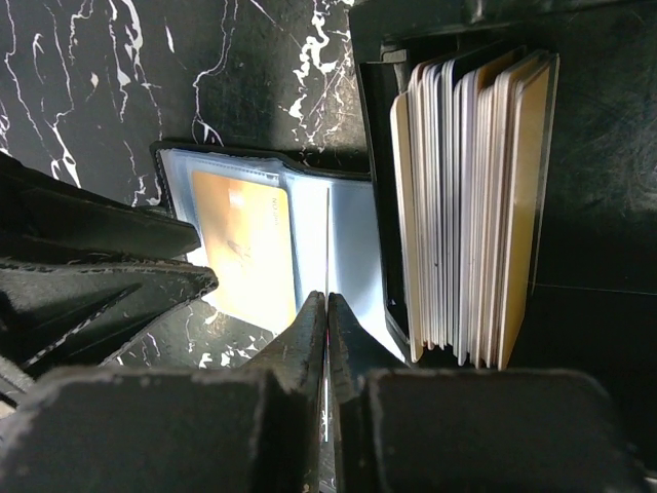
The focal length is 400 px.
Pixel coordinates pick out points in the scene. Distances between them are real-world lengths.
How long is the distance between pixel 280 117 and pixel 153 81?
70 millimetres

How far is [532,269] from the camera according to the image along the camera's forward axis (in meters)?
0.15

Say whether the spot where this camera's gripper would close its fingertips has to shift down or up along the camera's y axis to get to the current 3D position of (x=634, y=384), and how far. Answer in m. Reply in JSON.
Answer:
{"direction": "down", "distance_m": 0.019}

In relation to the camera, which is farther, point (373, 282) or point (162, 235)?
point (162, 235)

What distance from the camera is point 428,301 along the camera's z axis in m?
0.12

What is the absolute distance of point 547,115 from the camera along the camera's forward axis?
12.0cm

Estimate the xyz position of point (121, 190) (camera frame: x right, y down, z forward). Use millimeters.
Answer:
(-128, -37, 242)

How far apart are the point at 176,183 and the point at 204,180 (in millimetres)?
23

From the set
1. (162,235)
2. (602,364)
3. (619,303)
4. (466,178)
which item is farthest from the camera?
(162,235)

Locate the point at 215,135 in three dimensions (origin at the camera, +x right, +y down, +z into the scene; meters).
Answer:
(-0.057, -0.056, 0.195)

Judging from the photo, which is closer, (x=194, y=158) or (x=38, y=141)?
(x=194, y=158)

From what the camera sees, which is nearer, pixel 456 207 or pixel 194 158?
pixel 456 207

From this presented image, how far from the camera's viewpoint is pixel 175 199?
216 millimetres

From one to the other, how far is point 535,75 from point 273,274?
0.14m

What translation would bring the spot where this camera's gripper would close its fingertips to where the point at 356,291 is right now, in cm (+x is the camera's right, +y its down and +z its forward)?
(1.3, -0.1, 3.8)

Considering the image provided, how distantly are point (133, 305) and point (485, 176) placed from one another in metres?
0.15

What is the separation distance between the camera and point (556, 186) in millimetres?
143

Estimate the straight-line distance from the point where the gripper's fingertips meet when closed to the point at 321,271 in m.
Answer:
0.04

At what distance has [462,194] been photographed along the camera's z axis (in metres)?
0.10

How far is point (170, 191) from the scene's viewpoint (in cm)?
21.7

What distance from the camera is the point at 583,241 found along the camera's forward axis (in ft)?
0.48

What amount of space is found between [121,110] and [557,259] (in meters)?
0.22

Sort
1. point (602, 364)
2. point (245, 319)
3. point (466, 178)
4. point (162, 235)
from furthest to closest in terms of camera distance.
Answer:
point (245, 319) > point (162, 235) > point (602, 364) > point (466, 178)

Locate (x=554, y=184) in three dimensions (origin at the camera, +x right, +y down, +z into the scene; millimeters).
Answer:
(79, -24, 143)

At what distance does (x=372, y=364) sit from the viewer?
0.08 m

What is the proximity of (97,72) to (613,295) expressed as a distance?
257 millimetres

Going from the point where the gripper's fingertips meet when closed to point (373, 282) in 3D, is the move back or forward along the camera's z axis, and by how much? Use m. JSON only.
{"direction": "forward", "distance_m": 0.033}
